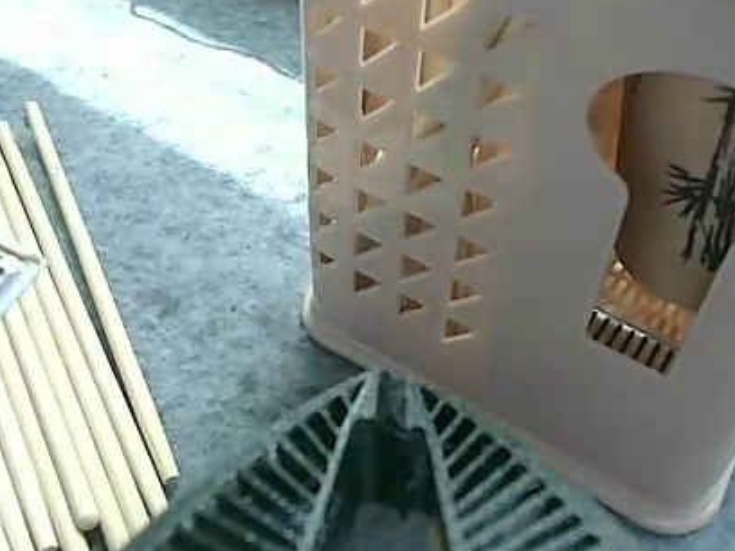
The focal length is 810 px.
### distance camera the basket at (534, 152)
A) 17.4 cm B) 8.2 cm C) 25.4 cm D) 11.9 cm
A

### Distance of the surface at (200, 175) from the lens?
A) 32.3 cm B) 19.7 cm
A

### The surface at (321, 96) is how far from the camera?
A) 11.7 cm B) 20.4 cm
B

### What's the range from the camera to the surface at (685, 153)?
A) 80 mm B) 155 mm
B

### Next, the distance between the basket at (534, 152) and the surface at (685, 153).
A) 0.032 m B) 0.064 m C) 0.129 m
A

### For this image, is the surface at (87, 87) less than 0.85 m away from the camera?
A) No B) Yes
B

